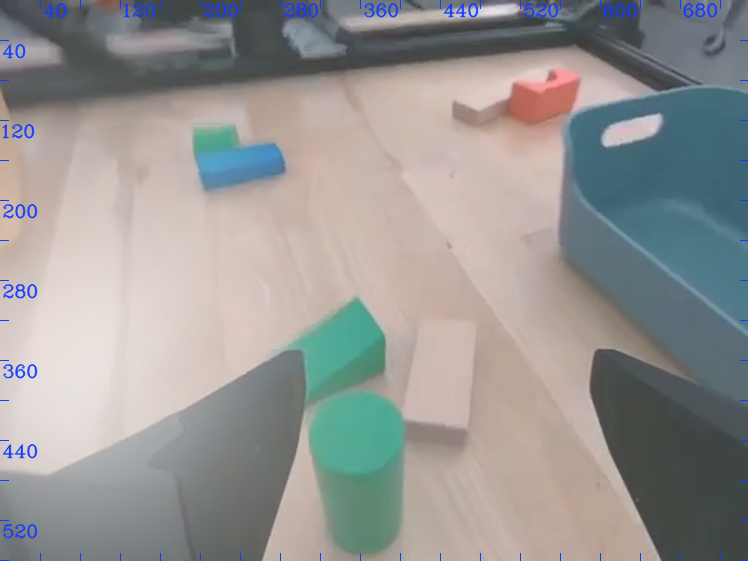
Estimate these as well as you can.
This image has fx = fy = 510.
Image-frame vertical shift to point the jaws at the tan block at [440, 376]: down
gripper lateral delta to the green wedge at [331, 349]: left by 4.1 centimeters
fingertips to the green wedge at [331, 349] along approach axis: 10.8 centimeters
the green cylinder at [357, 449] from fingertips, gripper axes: left by 2.2 centimeters, down by 4.3 centimeters, forward by 2.6 centimeters
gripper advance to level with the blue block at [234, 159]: 26.6 centimeters
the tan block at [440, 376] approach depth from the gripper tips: 9.9 centimeters
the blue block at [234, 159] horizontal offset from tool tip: left by 12.6 centimeters
